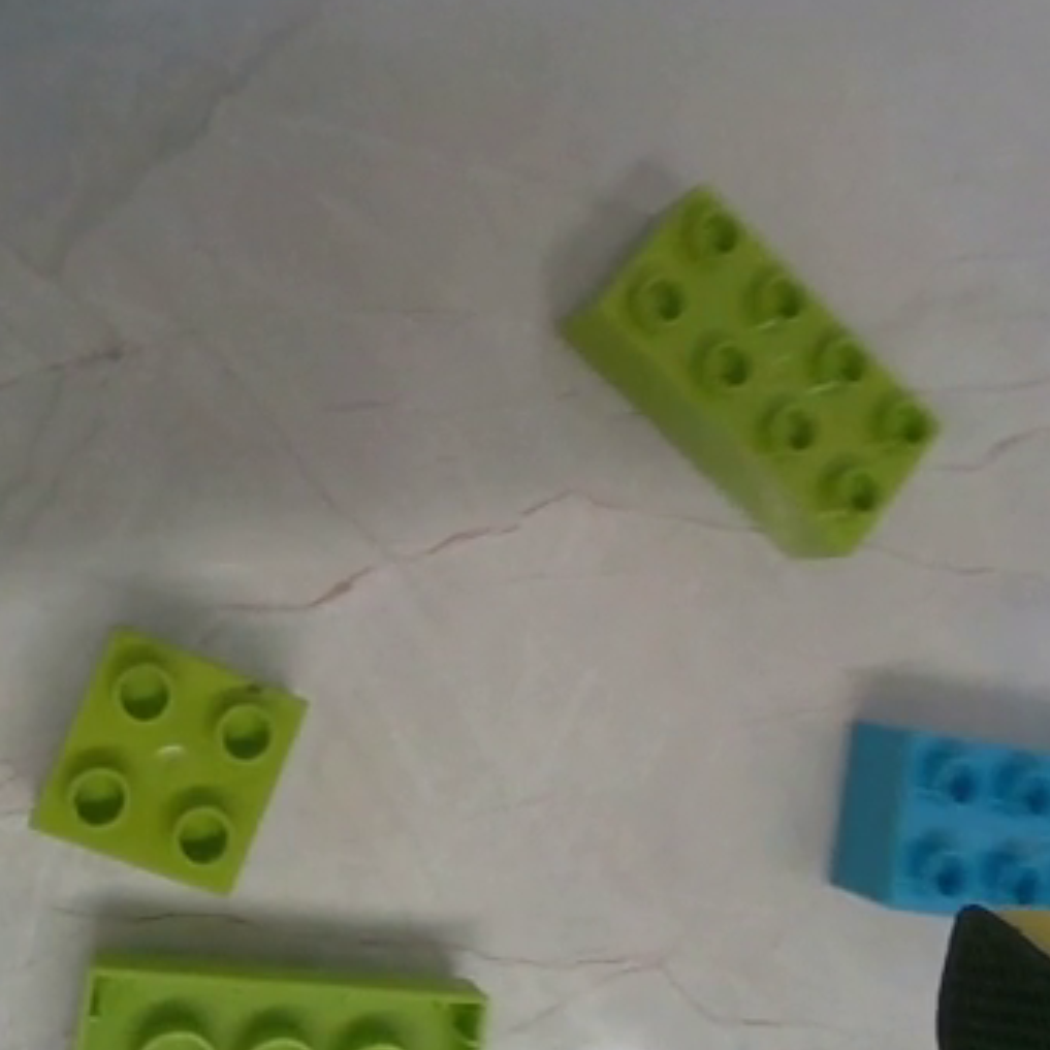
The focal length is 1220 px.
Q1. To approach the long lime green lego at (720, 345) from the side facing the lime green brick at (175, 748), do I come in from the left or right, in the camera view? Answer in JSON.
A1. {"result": "left"}

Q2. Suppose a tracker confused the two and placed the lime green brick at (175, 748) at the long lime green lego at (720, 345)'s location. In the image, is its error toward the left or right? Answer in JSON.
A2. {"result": "right"}

